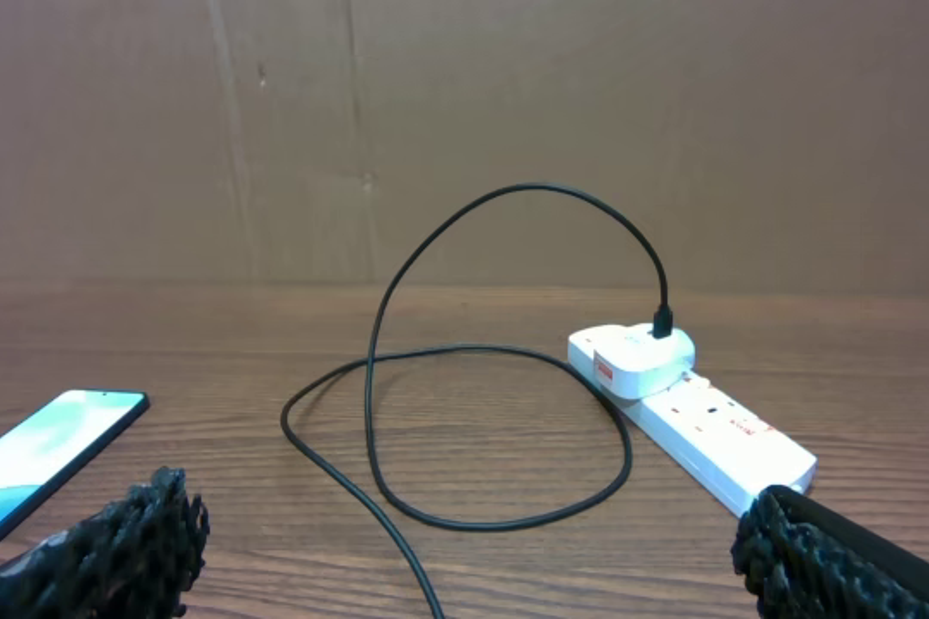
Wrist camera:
- lateral move to align with the phone at (4,482): Left 30.7 cm
- the phone at (4,482) ahead of fingertips along the gripper's pointing direction: 20.0 cm
